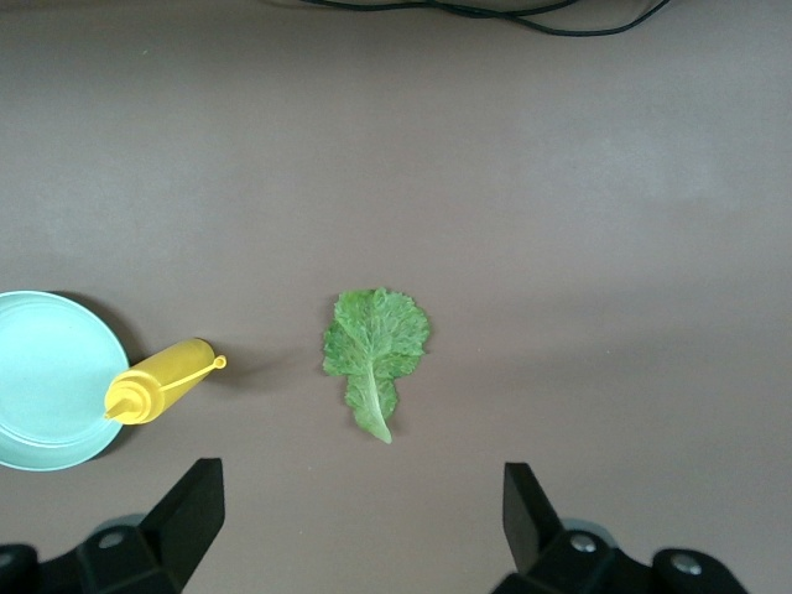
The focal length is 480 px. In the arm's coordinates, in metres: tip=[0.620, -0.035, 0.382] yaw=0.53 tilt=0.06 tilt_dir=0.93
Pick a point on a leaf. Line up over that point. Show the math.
Leaf: pixel (378, 333)
Spot straight below the gripper: (368, 322)
Error right in the picture ≈ 0.010 m
Error up in the picture ≈ -0.012 m
Picture right, in the arm's axes = (cos(yaw), sin(yaw)) = (cos(0.53), sin(0.53)) = (0.863, 0.506)
Picture up, in the arm's axes = (-sin(yaw), cos(yaw)) = (-0.506, 0.863)
Move = error right × picture right + error up × picture up = 0.010 × (0.863, 0.506) + (-0.012) × (-0.506, 0.863) = (0.015, -0.005) m
Target = tip + move = (0.620, -0.035) + (0.015, -0.005) = (0.635, -0.040) m
Distance to move = √(0.015² + (-0.005)²) = 0.016 m
Lined up before the move (within 0.02 m)? 0.016 < 0.02, so yes
